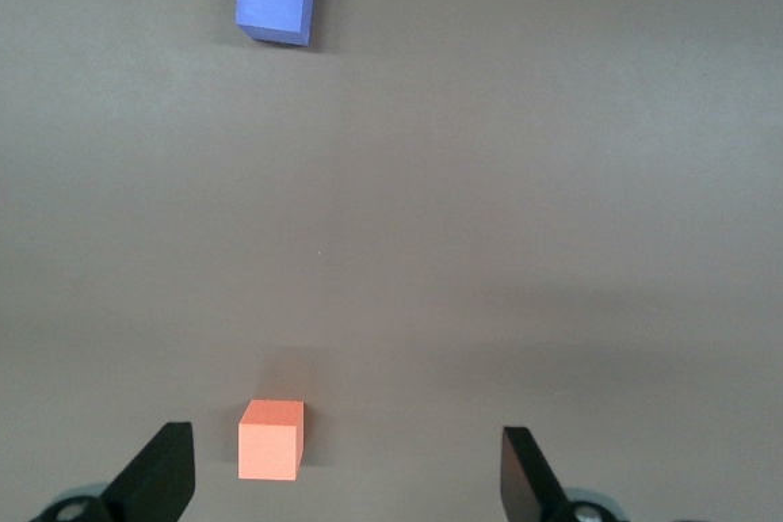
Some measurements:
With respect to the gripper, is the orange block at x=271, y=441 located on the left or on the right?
left
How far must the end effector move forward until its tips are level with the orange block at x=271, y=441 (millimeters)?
368mm
